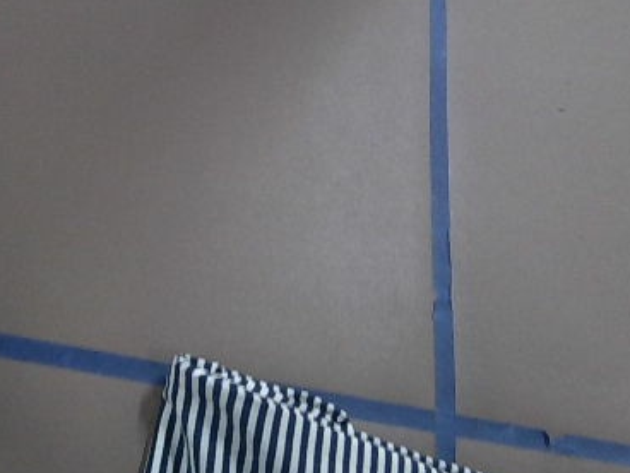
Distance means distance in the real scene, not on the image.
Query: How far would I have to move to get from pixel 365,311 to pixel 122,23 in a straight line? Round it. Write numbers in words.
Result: Nineteen centimetres
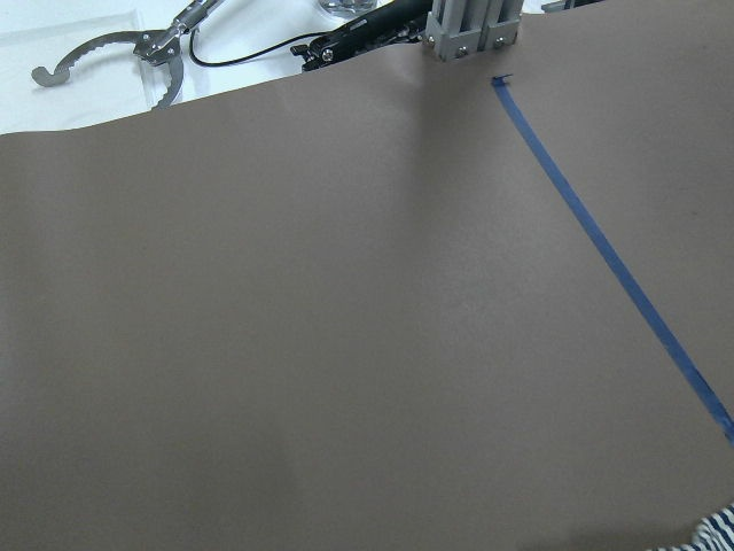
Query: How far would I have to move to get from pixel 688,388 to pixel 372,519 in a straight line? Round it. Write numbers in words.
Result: Nineteen centimetres
